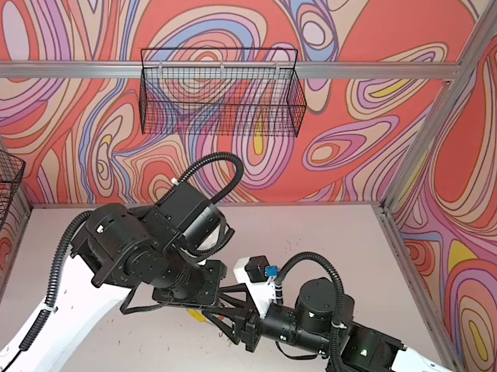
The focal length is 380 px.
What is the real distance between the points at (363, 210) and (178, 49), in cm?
80.0
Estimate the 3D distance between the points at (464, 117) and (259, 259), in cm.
78.7
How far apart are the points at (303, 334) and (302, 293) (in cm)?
7.8
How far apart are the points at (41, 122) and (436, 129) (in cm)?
109.7
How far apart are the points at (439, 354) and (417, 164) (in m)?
0.552
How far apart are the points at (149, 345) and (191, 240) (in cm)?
55.8
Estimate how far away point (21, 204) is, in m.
1.231
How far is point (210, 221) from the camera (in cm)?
44.8
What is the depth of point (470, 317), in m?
0.912
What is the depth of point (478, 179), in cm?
89.1
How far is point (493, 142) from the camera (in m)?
0.846
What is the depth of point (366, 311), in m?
0.998
